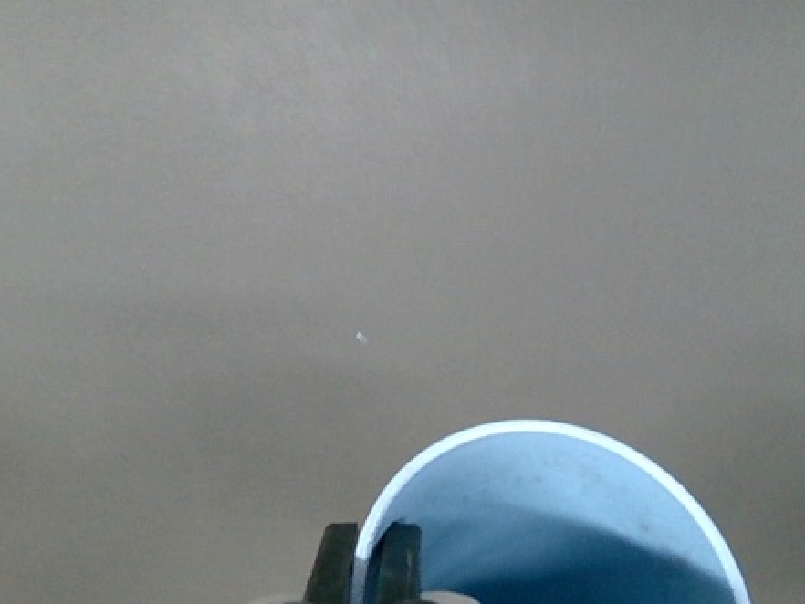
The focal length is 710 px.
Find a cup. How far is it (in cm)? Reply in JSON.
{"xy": [559, 568], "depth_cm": 19.4}
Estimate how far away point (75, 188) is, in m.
0.518
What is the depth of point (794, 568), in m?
0.420
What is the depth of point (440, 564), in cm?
19.5
